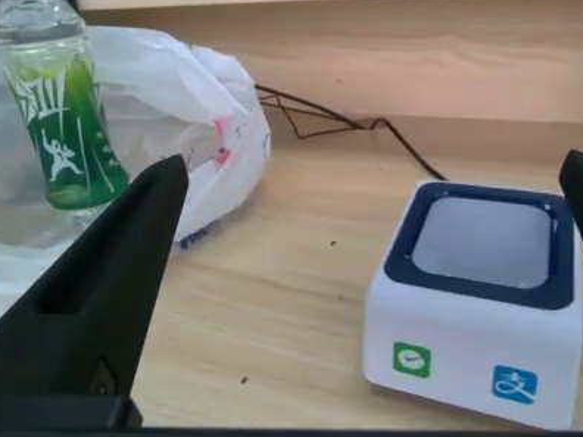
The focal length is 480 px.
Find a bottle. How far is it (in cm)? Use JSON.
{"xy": [50, 86], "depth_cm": 37.9}
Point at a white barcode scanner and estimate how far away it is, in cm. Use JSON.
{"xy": [477, 306], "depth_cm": 21.3}
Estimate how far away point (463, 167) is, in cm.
48.7
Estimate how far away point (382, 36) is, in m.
0.598
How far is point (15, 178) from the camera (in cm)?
46.5
